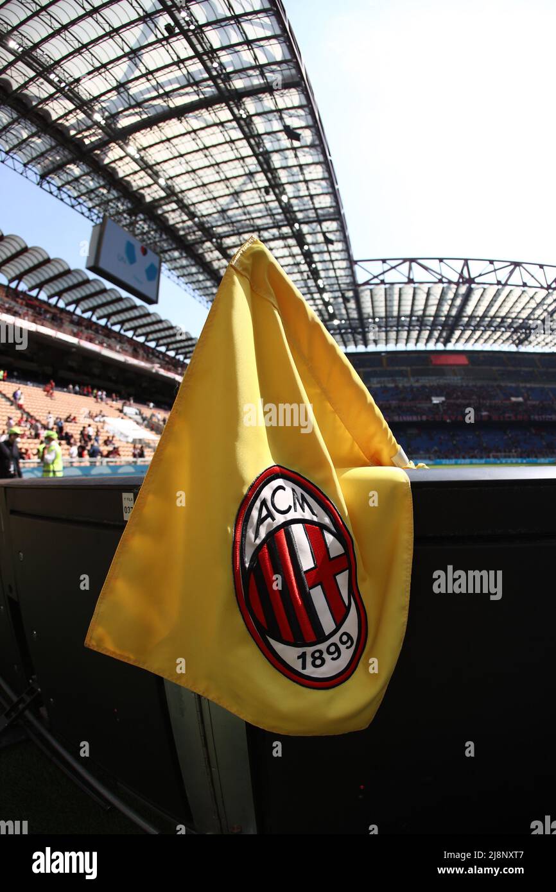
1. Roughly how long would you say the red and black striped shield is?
19.8 centimetres
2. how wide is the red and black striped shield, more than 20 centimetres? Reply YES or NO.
NO
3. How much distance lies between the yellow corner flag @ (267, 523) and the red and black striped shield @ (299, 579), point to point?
5.5 centimetres
